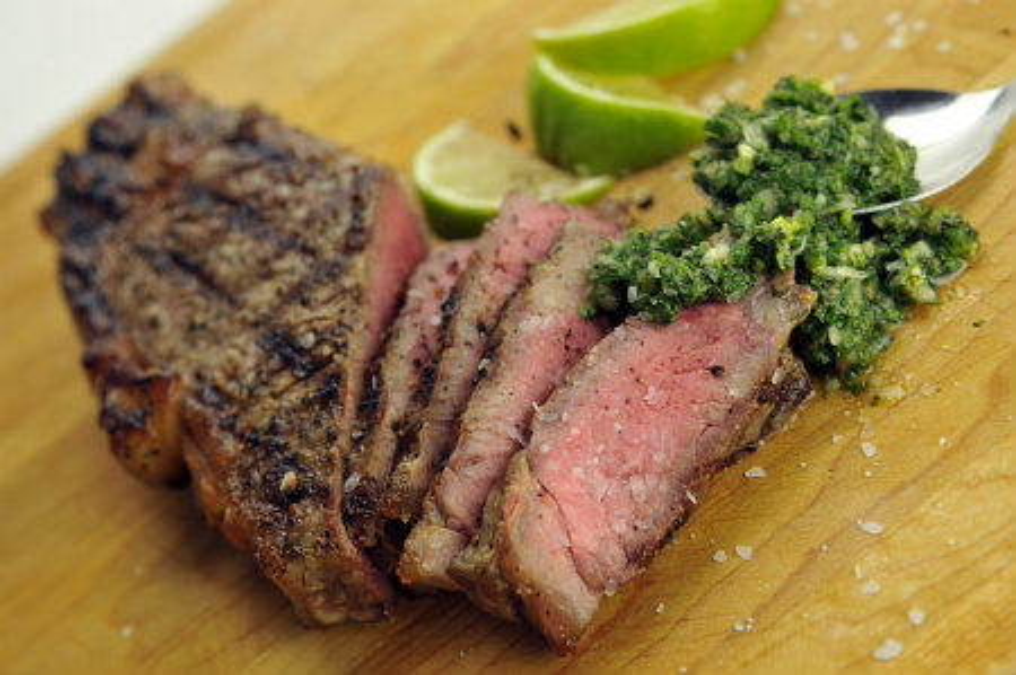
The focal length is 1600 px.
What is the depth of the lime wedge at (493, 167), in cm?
43.6
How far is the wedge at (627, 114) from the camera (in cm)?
43.0
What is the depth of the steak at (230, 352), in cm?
43.9
